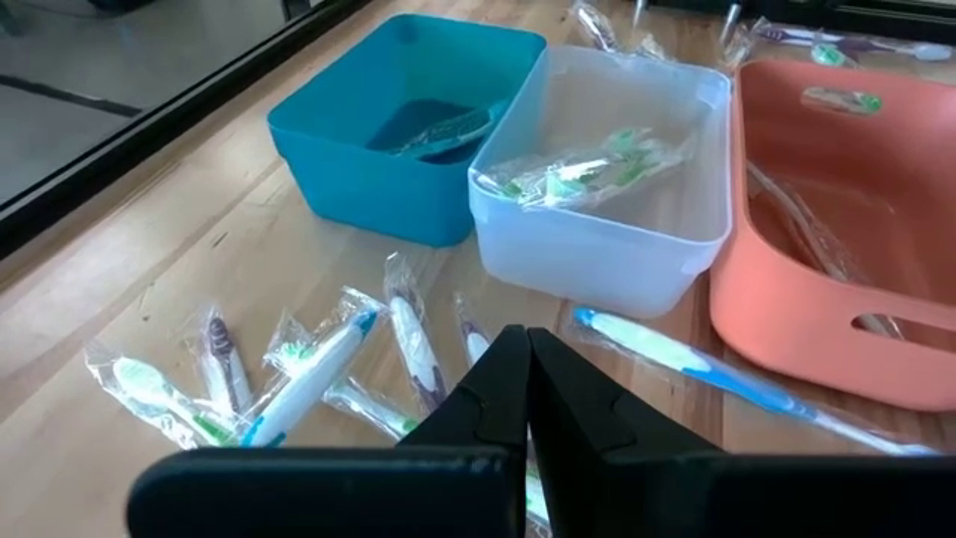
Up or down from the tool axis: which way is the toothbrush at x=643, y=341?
down

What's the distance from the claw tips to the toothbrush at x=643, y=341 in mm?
155 mm

